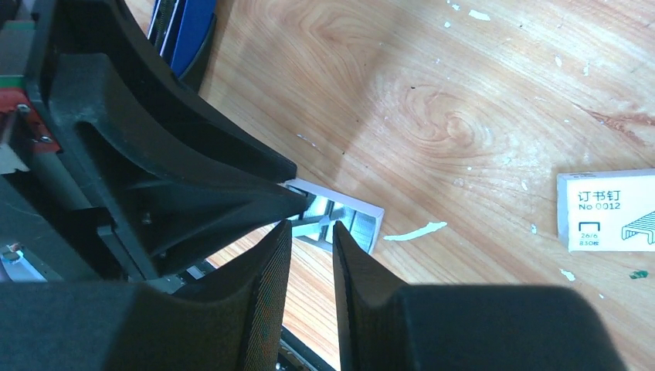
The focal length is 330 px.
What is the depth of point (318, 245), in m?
0.196
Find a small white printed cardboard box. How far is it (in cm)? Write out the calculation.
Location: (605, 200)
Opposite edges: (605, 171), (605, 250)
Span in pixels = 250 - 171 = 79 px
True span ≈ 3.1 cm
Distance = focal length × true span / span in pixels = 330 × 3.1 / 79 = 12.9 cm
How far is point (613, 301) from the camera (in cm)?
14.9
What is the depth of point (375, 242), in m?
0.185
